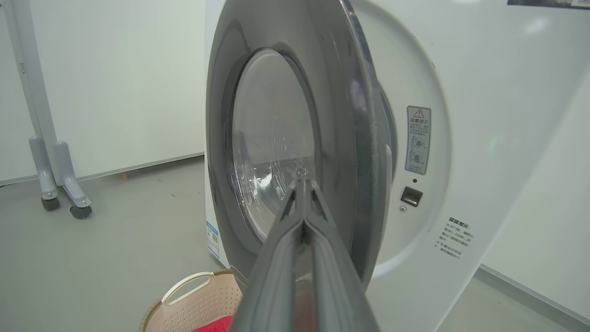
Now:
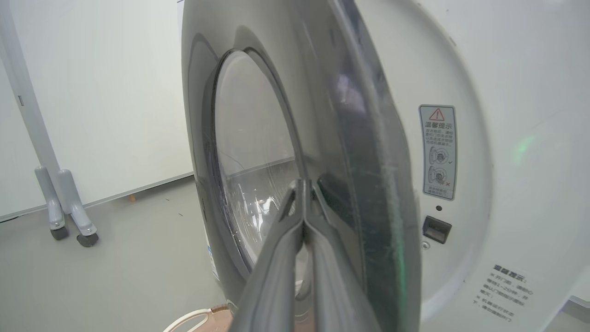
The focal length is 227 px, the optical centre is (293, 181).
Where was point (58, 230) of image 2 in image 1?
[51, 201]
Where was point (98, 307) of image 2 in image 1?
[95, 273]
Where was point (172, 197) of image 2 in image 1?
[164, 179]
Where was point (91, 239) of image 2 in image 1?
[84, 211]
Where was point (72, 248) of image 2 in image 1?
[64, 219]
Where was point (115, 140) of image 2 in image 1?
[114, 117]
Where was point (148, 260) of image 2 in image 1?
[142, 234]
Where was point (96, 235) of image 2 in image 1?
[89, 208]
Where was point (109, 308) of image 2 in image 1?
[107, 275]
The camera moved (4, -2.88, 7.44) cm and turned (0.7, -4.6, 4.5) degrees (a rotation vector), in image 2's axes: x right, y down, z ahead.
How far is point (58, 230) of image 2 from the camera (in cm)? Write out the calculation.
Same point in image 1: (51, 201)
Lens distortion: too large to triangulate
Estimated depth ≈ 79.4 cm
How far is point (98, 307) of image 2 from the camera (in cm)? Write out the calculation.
Same point in image 1: (95, 273)
Lens distortion: too large to triangulate
Estimated depth ≈ 58.1 cm
